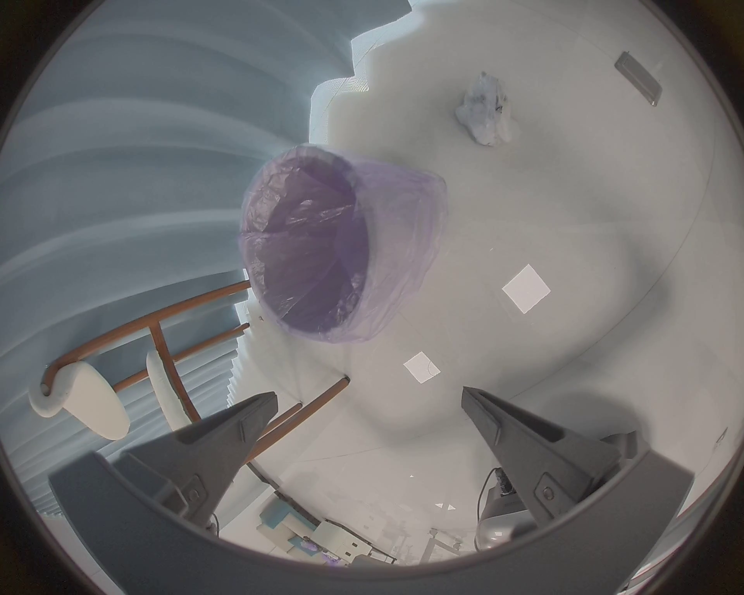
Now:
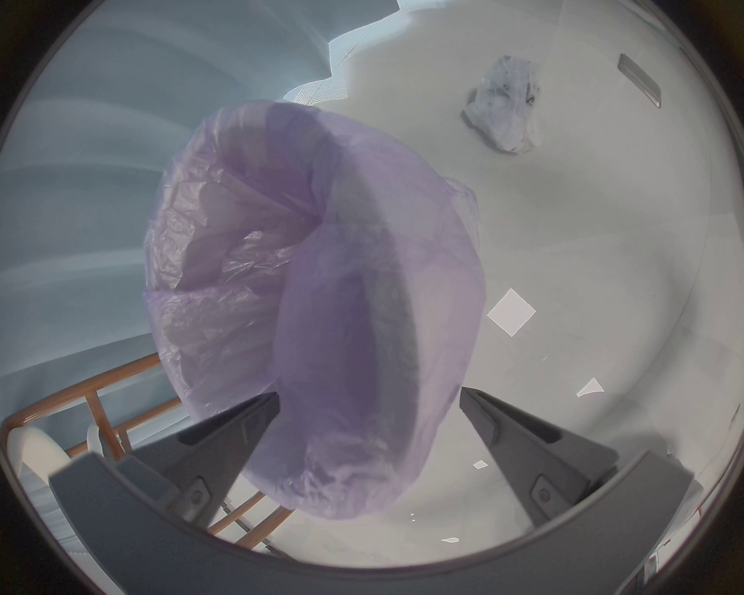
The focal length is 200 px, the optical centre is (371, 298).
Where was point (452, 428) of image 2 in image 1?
[434, 352]
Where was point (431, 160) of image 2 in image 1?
[427, 149]
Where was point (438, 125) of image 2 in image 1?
[435, 122]
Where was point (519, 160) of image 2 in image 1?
[495, 150]
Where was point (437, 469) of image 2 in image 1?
[423, 390]
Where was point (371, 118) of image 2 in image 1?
[385, 113]
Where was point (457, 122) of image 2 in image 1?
[450, 120]
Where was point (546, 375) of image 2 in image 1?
[506, 316]
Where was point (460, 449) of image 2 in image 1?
[440, 372]
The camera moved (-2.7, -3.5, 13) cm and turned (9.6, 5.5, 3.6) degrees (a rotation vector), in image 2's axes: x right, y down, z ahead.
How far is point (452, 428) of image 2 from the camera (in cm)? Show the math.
Same point in image 1: (434, 352)
Lens distortion: too large to triangulate
Estimated depth ≈ 29.0 cm
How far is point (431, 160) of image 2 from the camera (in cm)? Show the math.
Same point in image 1: (427, 149)
Lens distortion: too large to triangulate
Estimated depth ≈ 24.6 cm
